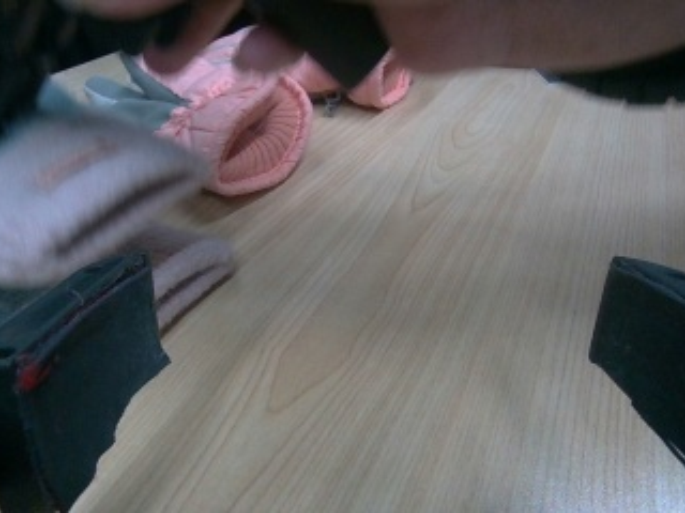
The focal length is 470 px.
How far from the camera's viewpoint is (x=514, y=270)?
0.199m

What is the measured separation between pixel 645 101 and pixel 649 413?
0.095m

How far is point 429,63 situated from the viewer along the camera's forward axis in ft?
0.441

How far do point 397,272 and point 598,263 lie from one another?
85mm

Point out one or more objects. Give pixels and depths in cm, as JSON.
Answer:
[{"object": "pink cuff", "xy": [39, 201], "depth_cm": 14.7}]

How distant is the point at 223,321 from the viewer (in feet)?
0.608

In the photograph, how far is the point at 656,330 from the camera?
3.10 inches

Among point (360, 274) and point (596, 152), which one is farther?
point (596, 152)

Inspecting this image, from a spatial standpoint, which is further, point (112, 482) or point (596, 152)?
point (596, 152)

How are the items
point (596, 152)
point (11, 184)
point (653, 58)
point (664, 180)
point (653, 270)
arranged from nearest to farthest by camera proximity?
point (653, 270), point (653, 58), point (11, 184), point (664, 180), point (596, 152)

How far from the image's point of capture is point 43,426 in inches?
2.39

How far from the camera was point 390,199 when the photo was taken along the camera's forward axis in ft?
0.826

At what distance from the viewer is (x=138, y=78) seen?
306mm

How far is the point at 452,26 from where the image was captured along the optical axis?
12.3 cm

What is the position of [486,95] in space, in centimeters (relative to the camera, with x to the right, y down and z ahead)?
(11.3, -12.6, 36.5)

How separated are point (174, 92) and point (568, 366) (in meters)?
0.265

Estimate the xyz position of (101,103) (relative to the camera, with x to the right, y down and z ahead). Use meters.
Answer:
(-0.179, -0.113, 0.339)

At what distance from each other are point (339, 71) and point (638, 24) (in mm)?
78
